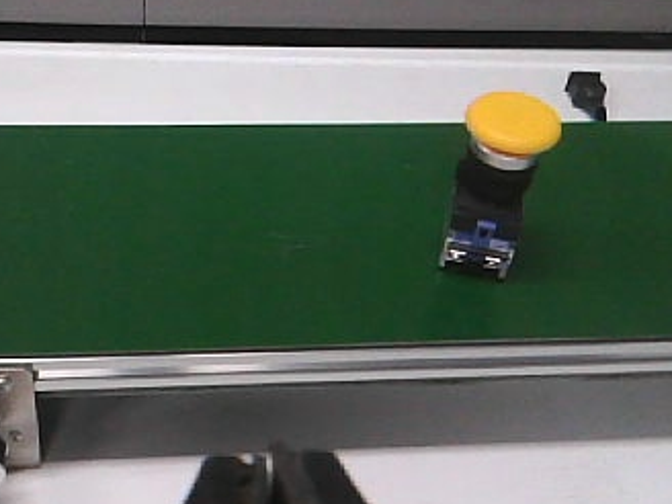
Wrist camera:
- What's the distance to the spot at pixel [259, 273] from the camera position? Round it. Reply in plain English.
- Its depth is about 43 cm.
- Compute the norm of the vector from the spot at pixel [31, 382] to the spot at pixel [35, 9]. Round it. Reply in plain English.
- Around 35 cm.
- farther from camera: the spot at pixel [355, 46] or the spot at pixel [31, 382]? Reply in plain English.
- Farther: the spot at pixel [355, 46]
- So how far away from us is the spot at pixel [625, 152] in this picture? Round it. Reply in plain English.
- 52 cm.
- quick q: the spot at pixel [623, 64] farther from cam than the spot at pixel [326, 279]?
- yep
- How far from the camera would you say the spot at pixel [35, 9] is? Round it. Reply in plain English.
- Estimated at 65 cm.
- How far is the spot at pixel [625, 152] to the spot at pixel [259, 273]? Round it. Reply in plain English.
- My estimate is 21 cm.
